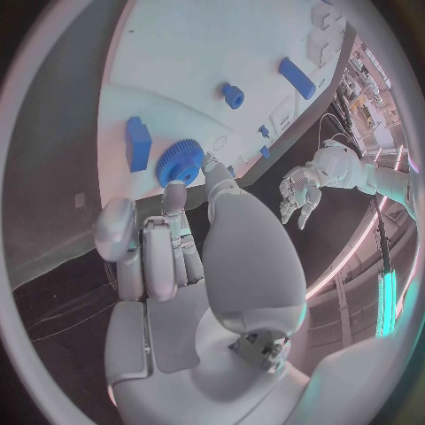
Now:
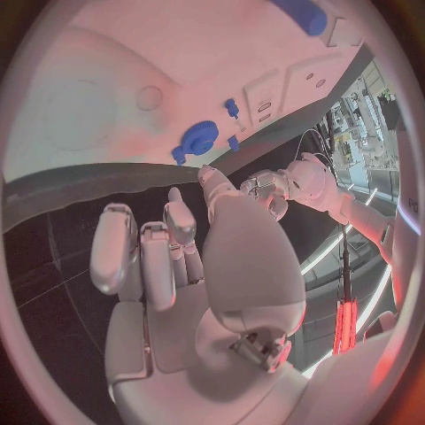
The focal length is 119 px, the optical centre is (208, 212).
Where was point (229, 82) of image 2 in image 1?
[261, 117]
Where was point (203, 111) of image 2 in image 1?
[246, 139]
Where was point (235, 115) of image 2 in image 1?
[266, 135]
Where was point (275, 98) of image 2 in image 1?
[291, 111]
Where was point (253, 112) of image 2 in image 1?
[277, 126]
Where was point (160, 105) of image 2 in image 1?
[223, 144]
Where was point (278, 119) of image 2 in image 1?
[296, 121]
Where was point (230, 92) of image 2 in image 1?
[261, 121]
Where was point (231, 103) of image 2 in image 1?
[263, 128]
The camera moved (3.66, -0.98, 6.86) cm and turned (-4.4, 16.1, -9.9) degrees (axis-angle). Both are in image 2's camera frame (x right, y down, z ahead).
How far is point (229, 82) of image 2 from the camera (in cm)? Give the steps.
In image 1: (261, 117)
Lens distortion: too large to triangulate
Depth by eye ≈ 9.7 cm
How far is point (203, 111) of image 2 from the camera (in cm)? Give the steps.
In image 1: (246, 139)
Lens distortion: too large to triangulate
Depth by eye ≈ 12.6 cm
